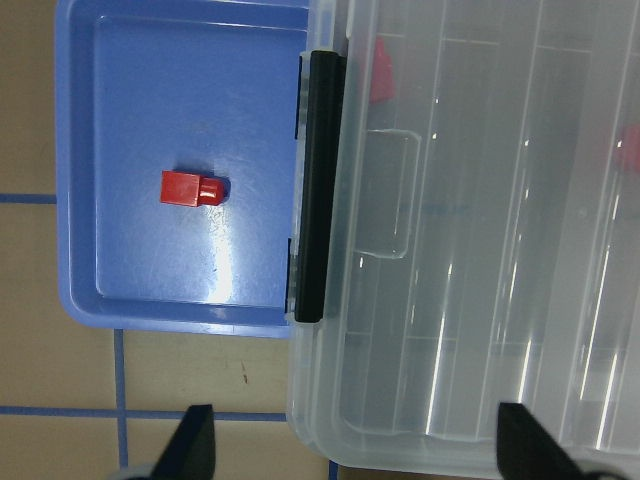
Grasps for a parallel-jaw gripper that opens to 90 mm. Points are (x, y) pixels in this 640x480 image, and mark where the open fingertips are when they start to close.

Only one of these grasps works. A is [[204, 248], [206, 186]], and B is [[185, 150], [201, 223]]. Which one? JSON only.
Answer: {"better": "B", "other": "finger_hits_object"}

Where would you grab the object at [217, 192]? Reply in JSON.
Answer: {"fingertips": [[193, 215], [198, 162]]}

